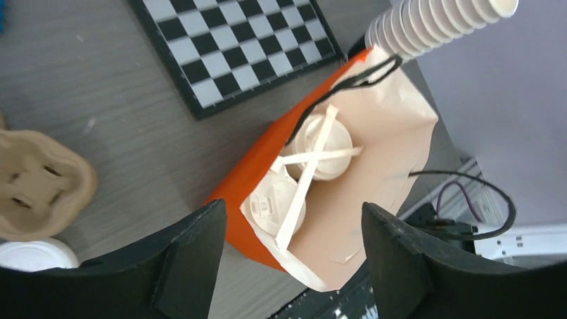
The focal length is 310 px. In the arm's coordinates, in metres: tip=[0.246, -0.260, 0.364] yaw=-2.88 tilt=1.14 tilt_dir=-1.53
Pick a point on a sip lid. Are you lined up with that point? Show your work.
Sip lid: at (34, 256)
Where the gripper would land if lowered vertically: (245, 217)
Offset right in the picture ≈ -0.175 m
Offset up in the picture ≈ -0.036 m
Picture right, in the arm's axes = (cos(yaw), sin(yaw)) = (cos(-2.88), sin(-2.88)) = (-0.966, -0.259)
Picture up, in the arm's axes = (-sin(yaw), cos(yaw)) = (0.259, -0.966)
Move = offset right · picture right + offset up · picture up = -0.175 · (-0.966, -0.259) + (-0.036) · (0.259, -0.966) = (0.160, 0.080) m
Target = tip + move = (0.246, -0.260) + (0.160, 0.080) = (0.406, -0.180) m
Distance to move = √(0.160² + 0.080²) = 0.179 m
Lined up (within 0.02 m)? 0.179 ≥ 0.02, so no
